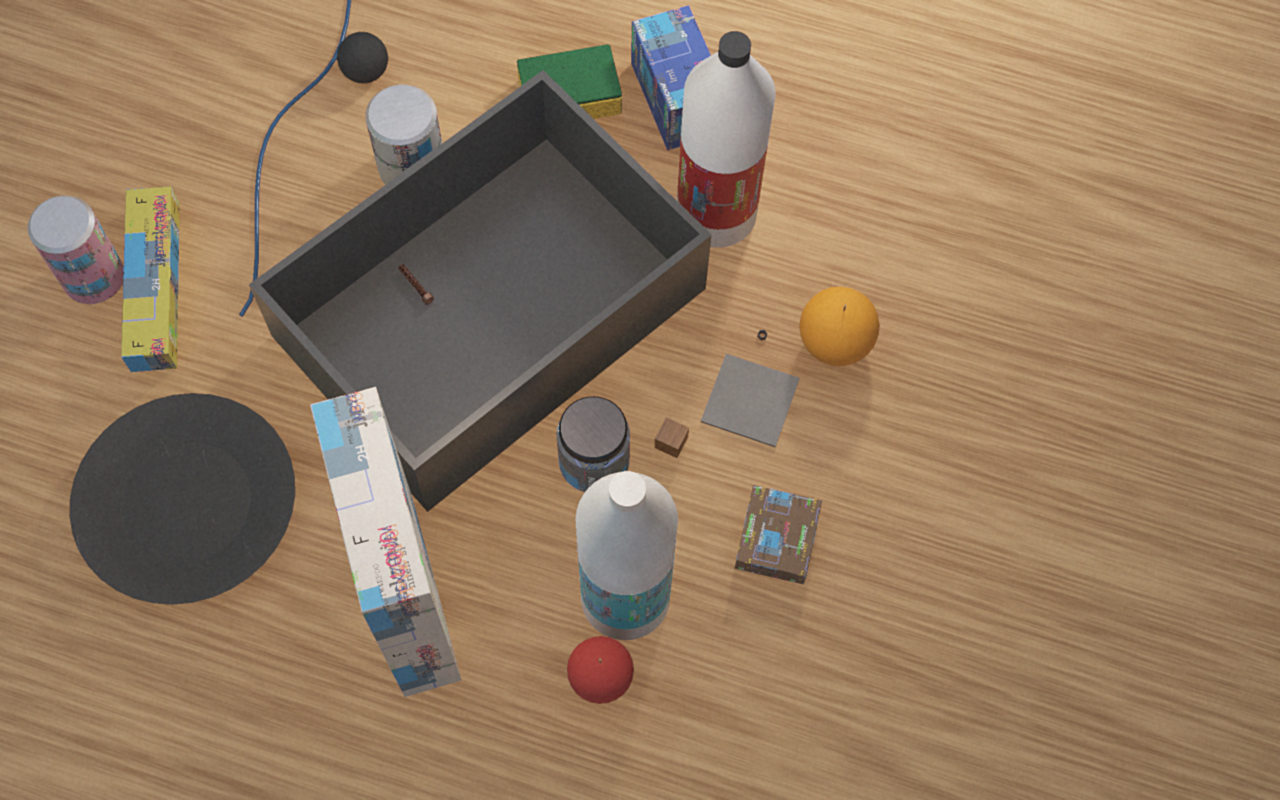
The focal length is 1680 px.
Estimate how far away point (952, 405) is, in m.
1.743
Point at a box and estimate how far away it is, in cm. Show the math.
Pixel: (150, 280)
Endpoints: (123, 278), (178, 279)
Size in the image = √((178 - 123)² + (279 - 278)²) = 55 px
True size ≈ 5.6 cm
Depth = focal length × true size / size in the image = 1680 × 5.6 / 55 = 171.1 cm
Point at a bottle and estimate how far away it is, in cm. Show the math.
Pixel: (725, 140)
Endpoints: (681, 133), (767, 144)
Size in the image = √((767 - 681)² + (144 - 133)²) = 87 px
True size ≈ 8.4 cm
Depth = focal length × true size / size in the image = 1680 × 8.4 / 87 = 162.2 cm
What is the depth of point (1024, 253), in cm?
181.4
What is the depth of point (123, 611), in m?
1.646
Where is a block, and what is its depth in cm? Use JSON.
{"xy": [671, 437], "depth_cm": 169.7}
